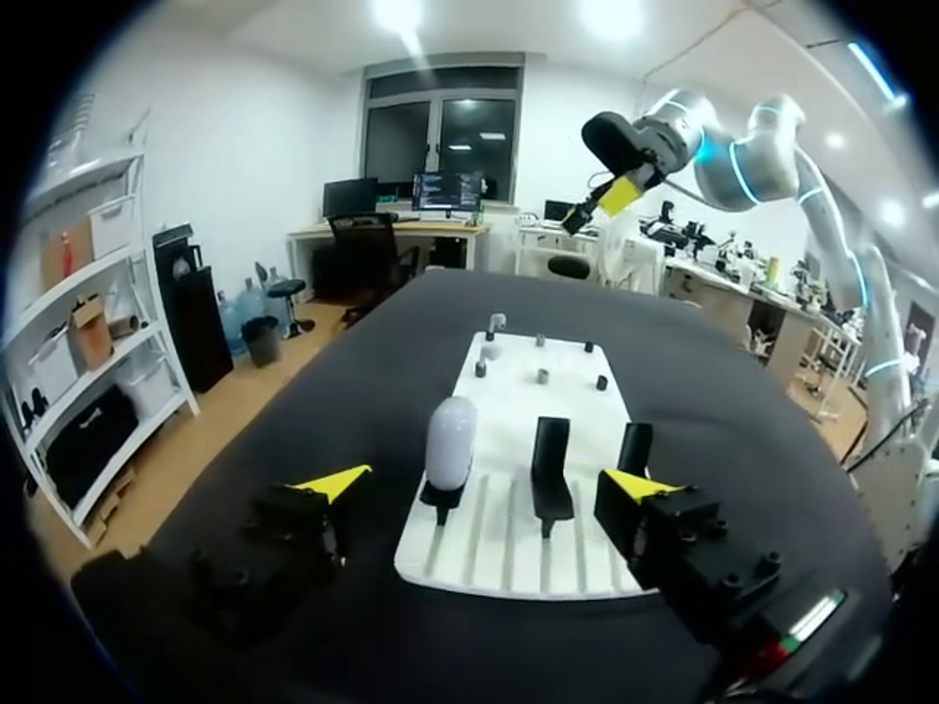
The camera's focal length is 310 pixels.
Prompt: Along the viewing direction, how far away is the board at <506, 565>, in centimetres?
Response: 13.4 cm, roughly.

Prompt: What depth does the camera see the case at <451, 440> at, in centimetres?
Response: About 15.4 cm from the camera.

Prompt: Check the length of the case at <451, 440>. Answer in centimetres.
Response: 5.1 cm, roughly.

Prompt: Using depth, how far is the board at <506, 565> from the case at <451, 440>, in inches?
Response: Looks like 2.9 in.

